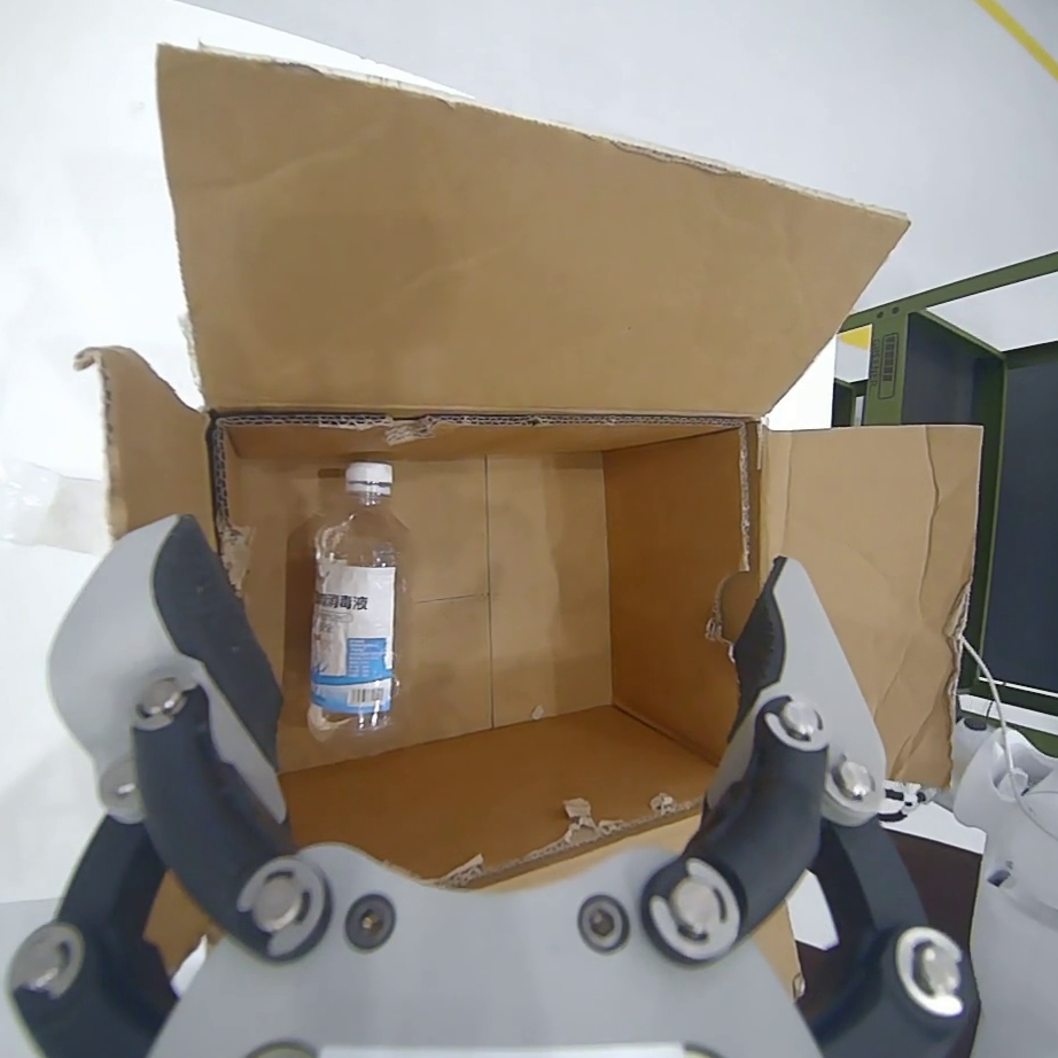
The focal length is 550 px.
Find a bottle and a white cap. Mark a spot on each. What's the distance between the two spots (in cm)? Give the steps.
Bottle: pixel (360, 553), depth: about 34.5 cm
White cap: pixel (360, 473), depth: about 34.6 cm
Gap across the image: about 5.1 cm
Depth gap = 34.6 - 34.5 = 0.1 cm
Straight-line distance = sqrt(gap across the image^2 + depth gap^2) = sqrt(5.1^2 + 0.1^2) = 5.1 cm
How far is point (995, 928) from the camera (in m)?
0.353
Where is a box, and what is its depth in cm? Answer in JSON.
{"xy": [565, 329], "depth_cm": 23.3}
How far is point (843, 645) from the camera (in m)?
0.346
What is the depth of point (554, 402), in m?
0.271
